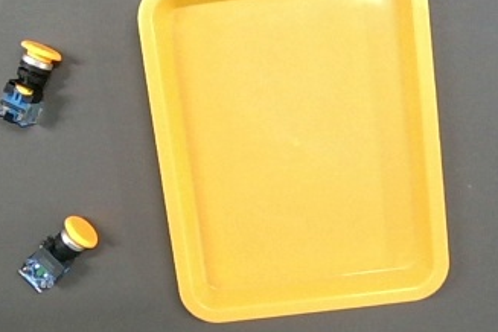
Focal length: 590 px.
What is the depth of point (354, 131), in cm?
58.0
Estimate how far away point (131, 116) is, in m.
0.589
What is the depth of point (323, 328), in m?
0.614
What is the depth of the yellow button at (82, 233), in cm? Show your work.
True span ≈ 3.9 cm
Edge pixels: (67, 218), (95, 246)
Span in the image = √((95 - 67)² + (246 - 218)²) = 40 px
Distance from the camera = focal length · true span / span in the image = 590 · 3.9 / 40 = 57.5 cm
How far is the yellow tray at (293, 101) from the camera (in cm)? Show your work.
True span ≈ 26.5 cm
Edge pixels: (158, 155), (436, 120)
Span in the image = √((436 - 158)² + (155 - 120)²) = 280 px
Distance from the camera = focal length · true span / span in the image = 590 · 26.5 / 280 = 55.8 cm
